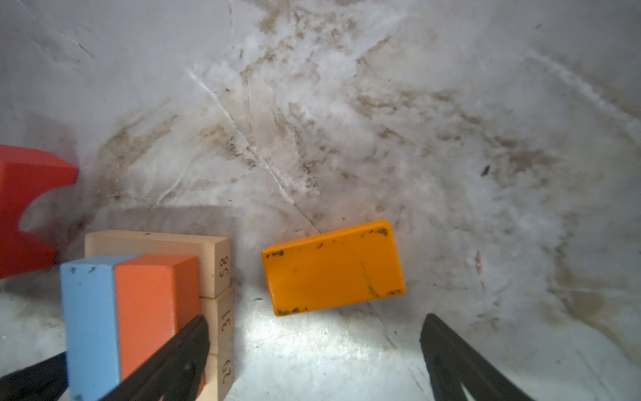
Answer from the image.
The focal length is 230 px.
**Question:** Which side of the orange block located at column 339, row 268, right or left in the camera view, faces away from the light blue block located at column 87, row 277?
**Answer:** right

**Question:** If the light blue block located at column 87, row 277 were pushed directly toward the centre of the photo, which way would it move in the image, left or right?
**Answer:** right

